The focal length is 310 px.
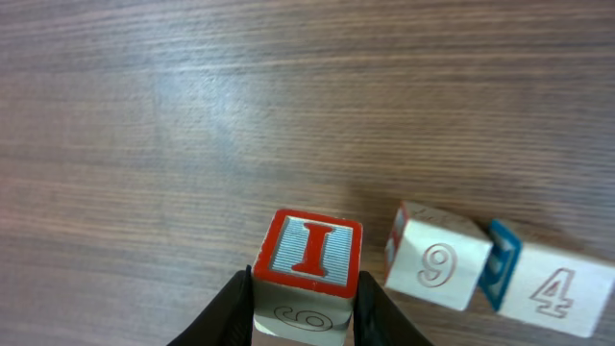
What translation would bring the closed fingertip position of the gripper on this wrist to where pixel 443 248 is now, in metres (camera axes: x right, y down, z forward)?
(0.051, -0.007, 0.019)

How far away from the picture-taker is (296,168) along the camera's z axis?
0.152 meters

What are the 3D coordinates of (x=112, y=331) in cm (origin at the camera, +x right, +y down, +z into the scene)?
(-12.2, 10.1, 19.6)

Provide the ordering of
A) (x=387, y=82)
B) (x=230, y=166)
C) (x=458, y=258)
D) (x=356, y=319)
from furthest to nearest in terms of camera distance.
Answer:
1. (x=230, y=166)
2. (x=387, y=82)
3. (x=458, y=258)
4. (x=356, y=319)

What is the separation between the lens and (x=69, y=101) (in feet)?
0.567

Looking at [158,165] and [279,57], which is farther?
[158,165]

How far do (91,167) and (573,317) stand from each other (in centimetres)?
23.4

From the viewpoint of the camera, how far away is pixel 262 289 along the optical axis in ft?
0.290

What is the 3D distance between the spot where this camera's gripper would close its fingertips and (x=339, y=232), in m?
0.020

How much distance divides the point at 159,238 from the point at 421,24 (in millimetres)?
171

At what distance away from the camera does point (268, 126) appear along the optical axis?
15.2 centimetres

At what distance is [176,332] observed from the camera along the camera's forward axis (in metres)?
0.185

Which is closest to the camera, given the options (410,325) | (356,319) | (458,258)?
(410,325)

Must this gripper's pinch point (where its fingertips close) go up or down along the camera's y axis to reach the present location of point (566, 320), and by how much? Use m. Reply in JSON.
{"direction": "down", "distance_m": 0.018}

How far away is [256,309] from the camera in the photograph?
3.69 inches

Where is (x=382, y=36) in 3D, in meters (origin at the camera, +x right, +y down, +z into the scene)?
(0.034, -0.059, 0.134)

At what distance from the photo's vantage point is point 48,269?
0.652 feet

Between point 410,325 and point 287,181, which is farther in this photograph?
point 287,181

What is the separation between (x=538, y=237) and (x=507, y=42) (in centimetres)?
7.8

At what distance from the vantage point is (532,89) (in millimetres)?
125

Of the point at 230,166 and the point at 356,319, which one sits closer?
the point at 356,319

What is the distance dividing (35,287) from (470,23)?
292 millimetres

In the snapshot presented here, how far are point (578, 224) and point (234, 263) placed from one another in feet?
0.528

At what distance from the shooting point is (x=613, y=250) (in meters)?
0.130

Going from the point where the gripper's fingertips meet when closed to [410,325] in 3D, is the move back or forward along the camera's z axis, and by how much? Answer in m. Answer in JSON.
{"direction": "back", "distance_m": 0.033}

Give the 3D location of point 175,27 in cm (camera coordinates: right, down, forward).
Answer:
(-6.4, -7.1, 15.2)

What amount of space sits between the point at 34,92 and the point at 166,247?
0.117 m
